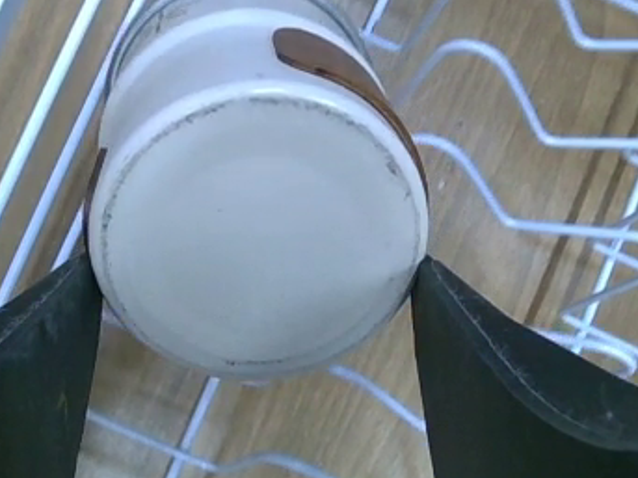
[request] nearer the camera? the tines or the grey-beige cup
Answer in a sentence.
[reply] That would be the grey-beige cup.
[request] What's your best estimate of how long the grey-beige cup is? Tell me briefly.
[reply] About 86 millimeters.
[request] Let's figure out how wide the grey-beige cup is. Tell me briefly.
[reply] About 60 millimeters across.
